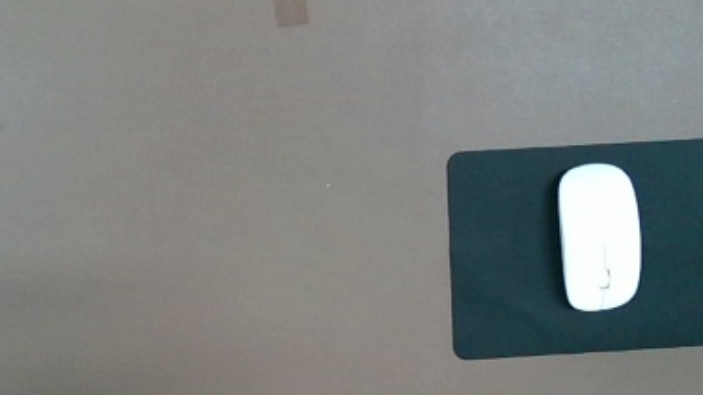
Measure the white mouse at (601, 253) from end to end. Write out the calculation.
Real size ≈ 11.0 cm
Opposite edges: (596, 164), (605, 309)
Apparent size = sqrt((605 - 596)^2 + (309 - 164)^2) = 145 px
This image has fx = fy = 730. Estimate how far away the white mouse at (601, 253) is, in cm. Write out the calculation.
Depth = focal length * real size / apparent size = 730 * 11.0 / 145 = 55.4 cm
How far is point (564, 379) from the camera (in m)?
0.57
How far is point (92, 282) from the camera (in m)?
0.56
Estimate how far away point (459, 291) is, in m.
0.56
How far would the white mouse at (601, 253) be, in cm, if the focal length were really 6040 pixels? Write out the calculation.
Depth = focal length * real size / apparent size = 6040 * 11.0 / 145 = 458.2 cm
